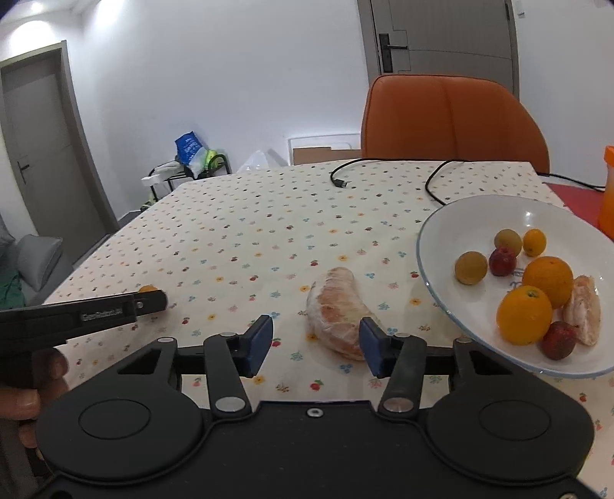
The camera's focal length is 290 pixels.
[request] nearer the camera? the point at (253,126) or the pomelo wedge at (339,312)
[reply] the pomelo wedge at (339,312)
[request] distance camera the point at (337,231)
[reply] 30.3 centimetres
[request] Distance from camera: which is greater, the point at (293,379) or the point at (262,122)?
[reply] the point at (262,122)
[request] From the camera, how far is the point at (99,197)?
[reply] 211.1 centimetres
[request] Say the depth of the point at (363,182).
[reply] 40.7 centimetres
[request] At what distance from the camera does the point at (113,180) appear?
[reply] 224.4 centimetres
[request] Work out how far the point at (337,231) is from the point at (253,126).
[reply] 167.7 centimetres
